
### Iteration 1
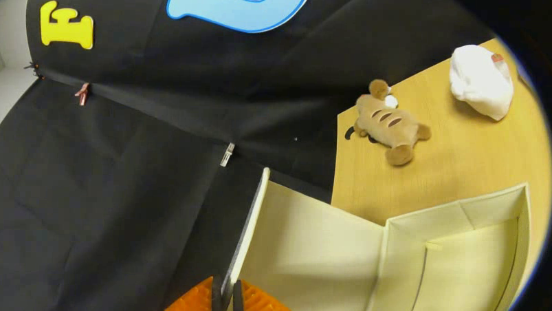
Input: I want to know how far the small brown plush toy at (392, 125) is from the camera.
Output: 44 centimeters
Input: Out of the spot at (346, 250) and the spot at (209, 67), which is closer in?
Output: the spot at (346, 250)
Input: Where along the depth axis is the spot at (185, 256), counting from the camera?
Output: 67 centimeters

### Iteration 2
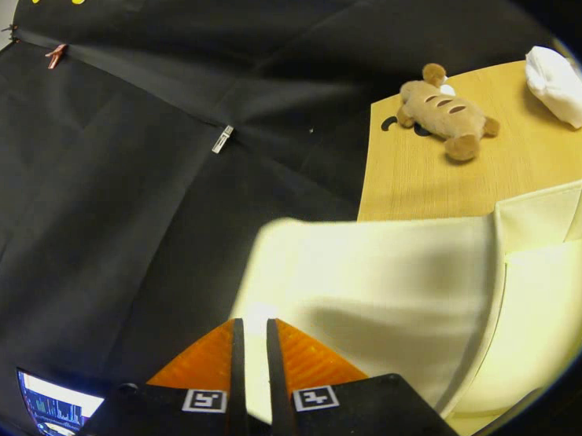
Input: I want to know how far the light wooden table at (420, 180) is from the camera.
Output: 44 centimeters
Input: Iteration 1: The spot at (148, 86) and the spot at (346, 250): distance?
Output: 88 centimeters
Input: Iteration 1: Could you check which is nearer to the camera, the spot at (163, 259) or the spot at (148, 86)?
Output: the spot at (163, 259)
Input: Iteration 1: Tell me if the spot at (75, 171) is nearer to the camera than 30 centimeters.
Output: no
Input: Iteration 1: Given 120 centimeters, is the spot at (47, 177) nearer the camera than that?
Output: yes
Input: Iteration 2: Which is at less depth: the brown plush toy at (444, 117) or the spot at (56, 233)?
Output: the brown plush toy at (444, 117)
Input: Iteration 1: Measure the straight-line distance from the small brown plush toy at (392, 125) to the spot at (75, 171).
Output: 103 centimeters
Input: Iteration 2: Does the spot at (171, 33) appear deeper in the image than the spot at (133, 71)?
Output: no
